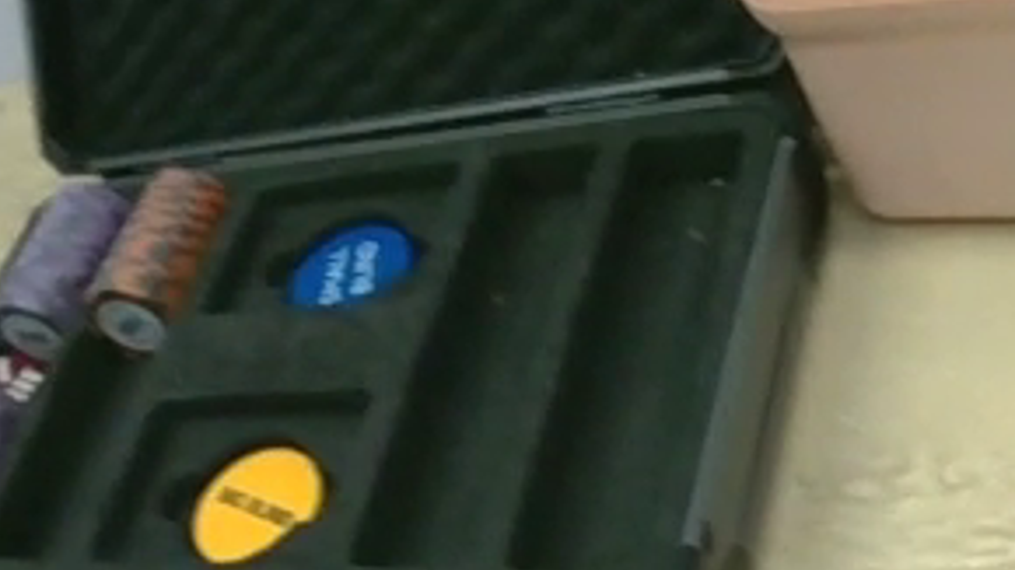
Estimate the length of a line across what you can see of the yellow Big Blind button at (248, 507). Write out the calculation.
Real span ~ 4.8 cm
Opposite edges: (197, 544), (314, 460)
Span in the image = sqrt((314 - 197)**2 + (544 - 460)**2) = 144 px
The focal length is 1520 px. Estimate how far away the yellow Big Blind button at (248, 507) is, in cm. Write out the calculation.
Distance = focal length * real span / span in the image = 1520 * 4.8 / 144 = 50.7 cm
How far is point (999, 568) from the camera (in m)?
0.423
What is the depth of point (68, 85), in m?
0.654
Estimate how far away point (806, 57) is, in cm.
45.3
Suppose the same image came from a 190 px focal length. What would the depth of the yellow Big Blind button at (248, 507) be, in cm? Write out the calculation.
Distance = focal length * real span / span in the image = 190 * 4.8 / 144 = 6.3 cm
